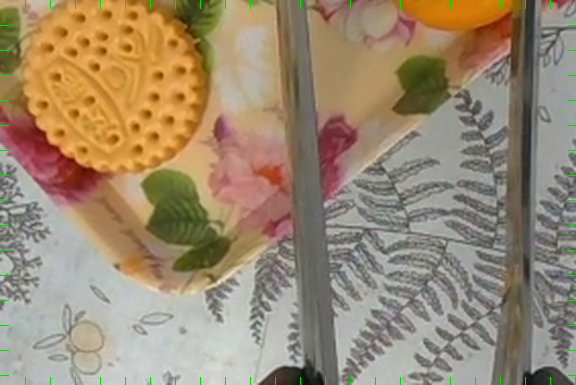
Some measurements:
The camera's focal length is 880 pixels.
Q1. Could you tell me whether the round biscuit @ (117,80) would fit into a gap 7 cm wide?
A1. yes

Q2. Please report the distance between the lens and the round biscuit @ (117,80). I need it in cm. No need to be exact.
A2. 23

